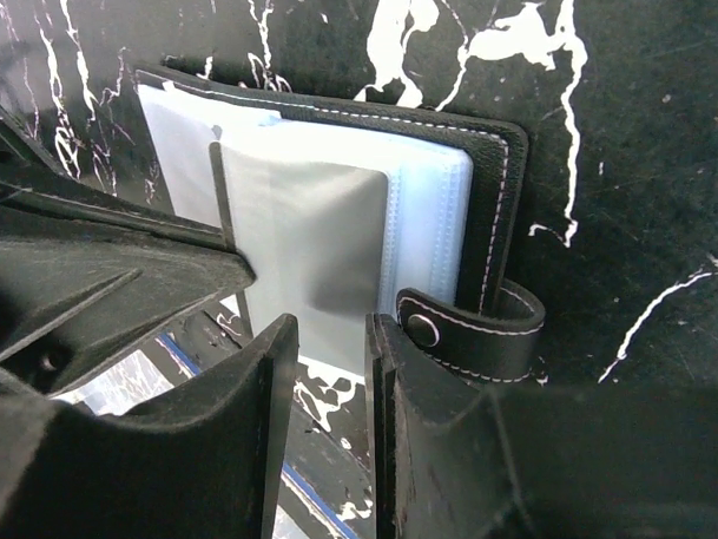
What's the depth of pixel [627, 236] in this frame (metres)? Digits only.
0.100

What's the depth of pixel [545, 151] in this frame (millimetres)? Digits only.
104

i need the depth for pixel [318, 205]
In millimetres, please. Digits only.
135

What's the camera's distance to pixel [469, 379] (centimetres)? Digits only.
12.3

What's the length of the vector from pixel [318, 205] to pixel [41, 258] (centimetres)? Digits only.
8.4

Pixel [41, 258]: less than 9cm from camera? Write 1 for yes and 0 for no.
0

